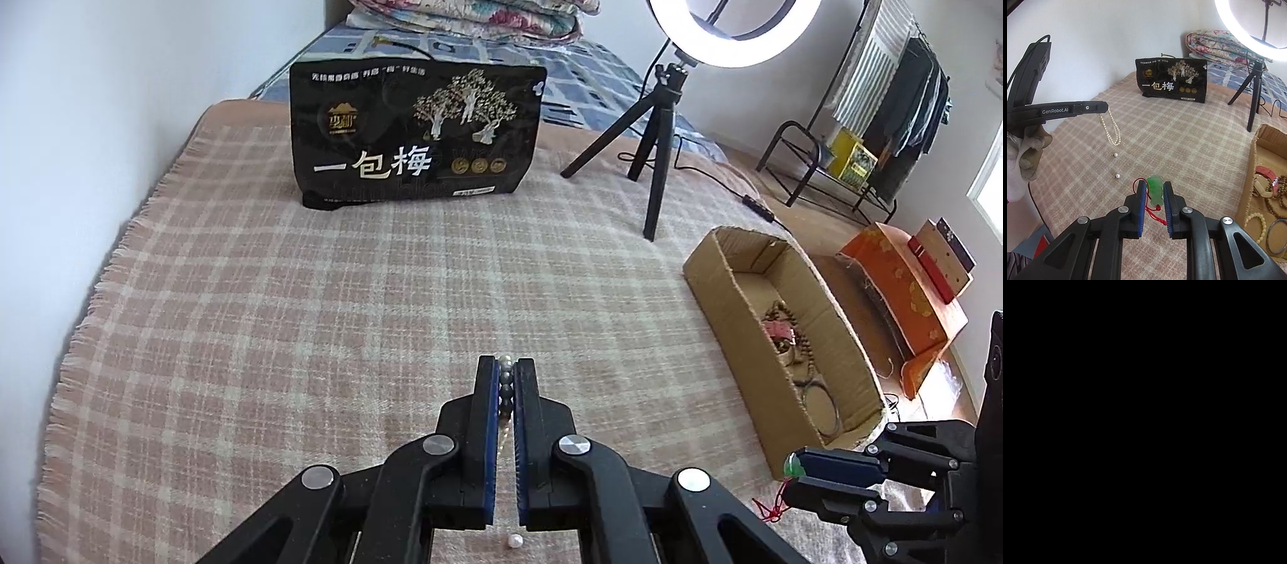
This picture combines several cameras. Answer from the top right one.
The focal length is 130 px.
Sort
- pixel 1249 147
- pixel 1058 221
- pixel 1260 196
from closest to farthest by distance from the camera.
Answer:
1. pixel 1260 196
2. pixel 1058 221
3. pixel 1249 147

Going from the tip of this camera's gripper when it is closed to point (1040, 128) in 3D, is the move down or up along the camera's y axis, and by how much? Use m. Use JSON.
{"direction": "up", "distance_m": 0.065}

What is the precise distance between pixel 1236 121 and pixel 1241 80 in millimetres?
495

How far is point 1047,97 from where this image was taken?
37.6cm

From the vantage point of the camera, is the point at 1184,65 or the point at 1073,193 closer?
the point at 1073,193

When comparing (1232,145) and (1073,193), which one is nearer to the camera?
(1073,193)

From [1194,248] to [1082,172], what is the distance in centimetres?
29.5

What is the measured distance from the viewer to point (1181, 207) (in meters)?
0.07

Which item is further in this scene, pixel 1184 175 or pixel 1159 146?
pixel 1159 146

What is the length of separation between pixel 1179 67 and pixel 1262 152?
32.9 centimetres

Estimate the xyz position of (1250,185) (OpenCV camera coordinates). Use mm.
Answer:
(152, 64, 142)

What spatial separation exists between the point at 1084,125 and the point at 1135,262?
40.4 cm

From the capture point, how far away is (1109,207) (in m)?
0.21

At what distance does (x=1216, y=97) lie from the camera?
0.42 m

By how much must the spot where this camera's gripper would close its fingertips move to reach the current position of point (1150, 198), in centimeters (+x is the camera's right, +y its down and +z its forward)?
(-0.3, 0.6, -1.6)

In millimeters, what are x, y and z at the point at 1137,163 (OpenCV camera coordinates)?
(-19, 49, 272)

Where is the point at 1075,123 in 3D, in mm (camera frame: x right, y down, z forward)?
(-259, -63, 428)

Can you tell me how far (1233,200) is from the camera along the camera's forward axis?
18.0cm

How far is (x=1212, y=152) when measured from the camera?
26.2 cm

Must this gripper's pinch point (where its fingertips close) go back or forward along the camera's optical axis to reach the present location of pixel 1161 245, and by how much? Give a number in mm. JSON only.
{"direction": "forward", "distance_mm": 29}

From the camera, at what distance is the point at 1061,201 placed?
0.754 ft

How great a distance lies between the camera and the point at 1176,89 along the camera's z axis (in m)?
0.41

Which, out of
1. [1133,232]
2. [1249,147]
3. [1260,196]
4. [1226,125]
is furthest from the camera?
[1226,125]

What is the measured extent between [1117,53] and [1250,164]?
682mm

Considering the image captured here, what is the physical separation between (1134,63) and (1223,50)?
754 millimetres

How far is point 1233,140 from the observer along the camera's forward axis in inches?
10.82

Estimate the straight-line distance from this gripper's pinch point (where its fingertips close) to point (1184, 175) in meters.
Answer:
0.13
